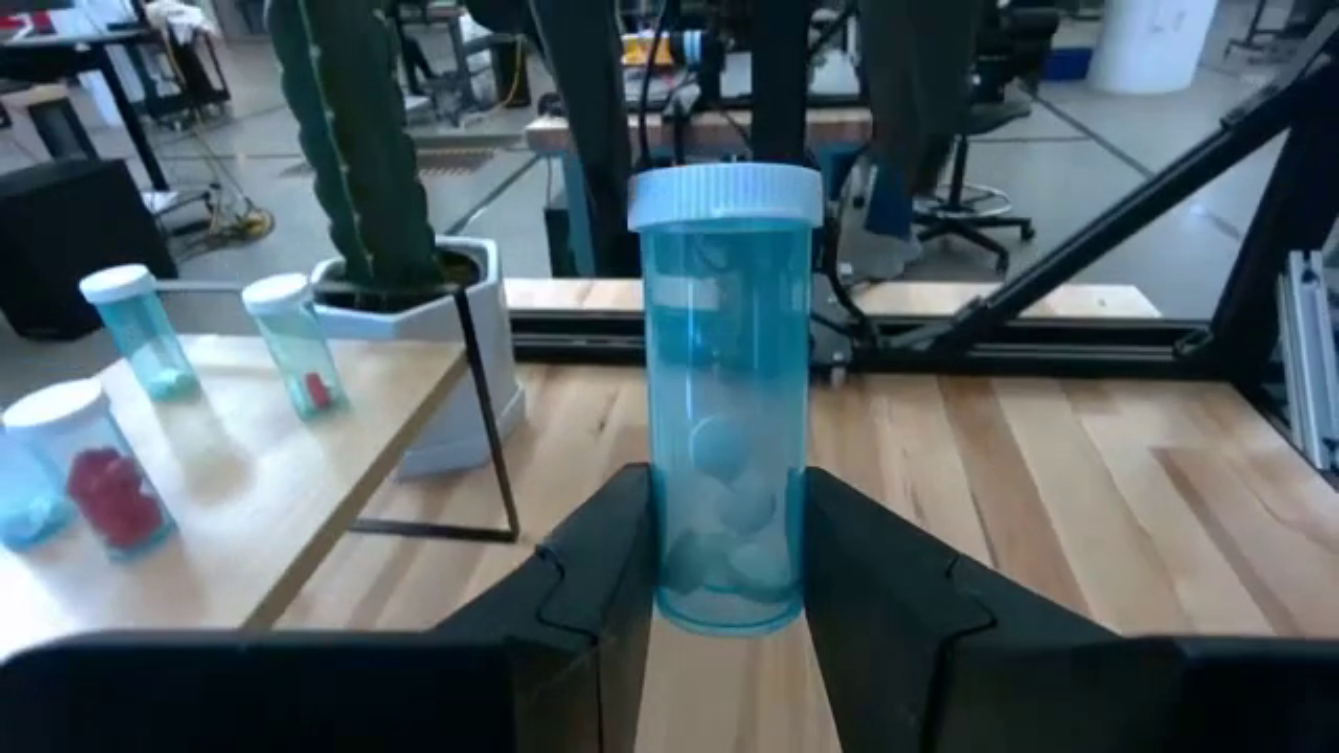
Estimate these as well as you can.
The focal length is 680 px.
> Numbering them 1 and 2 from the right in this photo, which gets number 1, the blue bottle at (727, 218) or the small bottle at (118, 289)?
the blue bottle
> If the small bottle at (118, 289)'s image x-coordinate (increasing rightward) were mistakenly reported using the blue bottle at (727, 218)'s, would the value be too small or too large?
too large
